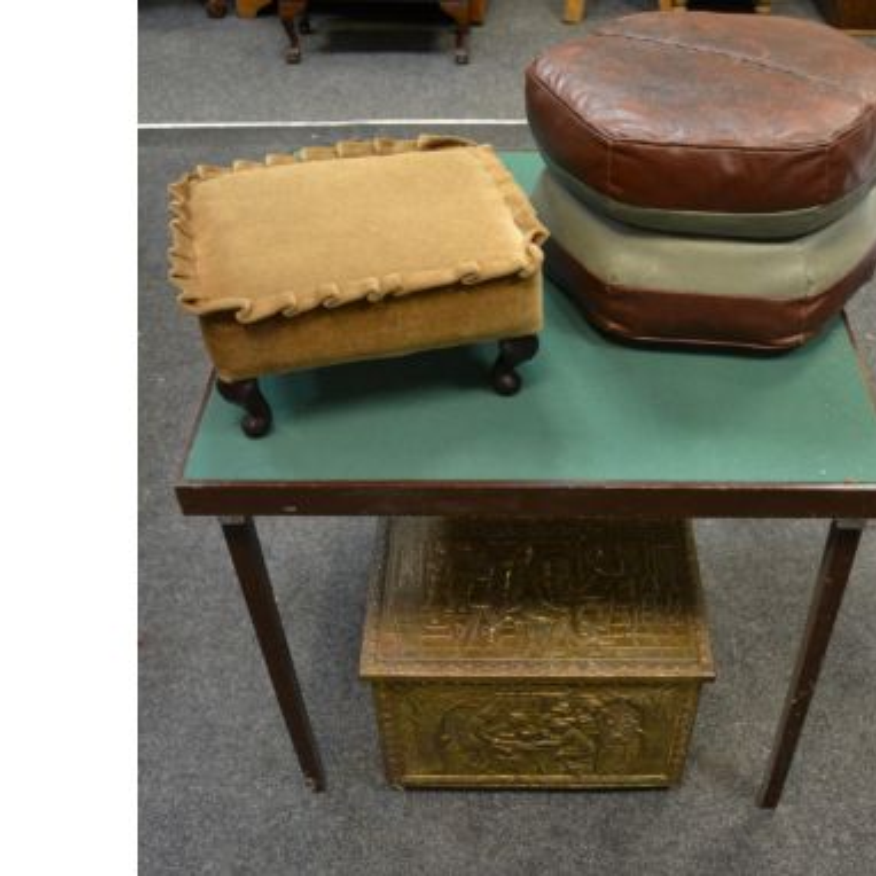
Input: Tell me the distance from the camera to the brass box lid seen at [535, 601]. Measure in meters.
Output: 2.02 m
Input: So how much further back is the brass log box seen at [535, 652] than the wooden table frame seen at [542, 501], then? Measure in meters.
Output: 0.28 m
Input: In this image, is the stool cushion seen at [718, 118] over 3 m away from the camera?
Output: no
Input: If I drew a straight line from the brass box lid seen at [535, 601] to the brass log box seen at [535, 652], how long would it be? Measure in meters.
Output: 0.08 m
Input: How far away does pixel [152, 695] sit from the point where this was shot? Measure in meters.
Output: 2.28 m
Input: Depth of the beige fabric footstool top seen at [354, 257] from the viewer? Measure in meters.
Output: 1.66 m
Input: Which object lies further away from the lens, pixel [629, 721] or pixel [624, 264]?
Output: pixel [629, 721]
